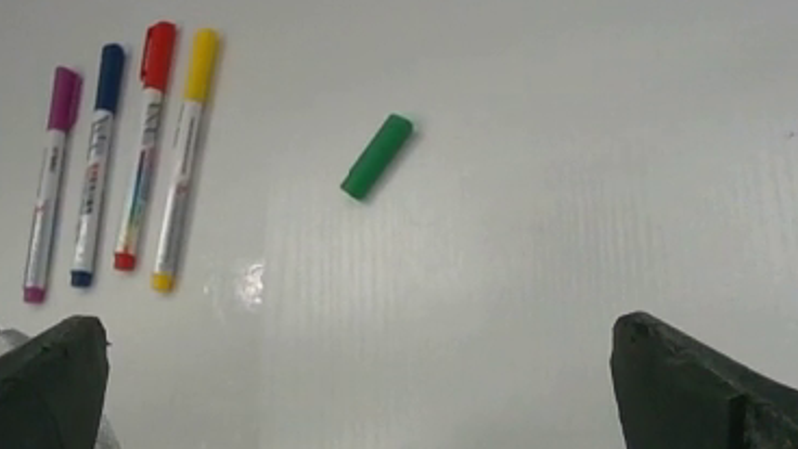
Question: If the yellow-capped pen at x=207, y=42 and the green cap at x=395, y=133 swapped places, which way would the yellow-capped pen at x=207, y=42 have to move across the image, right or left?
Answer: Right

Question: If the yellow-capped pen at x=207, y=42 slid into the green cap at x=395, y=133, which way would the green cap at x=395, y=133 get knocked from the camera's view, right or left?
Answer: Right

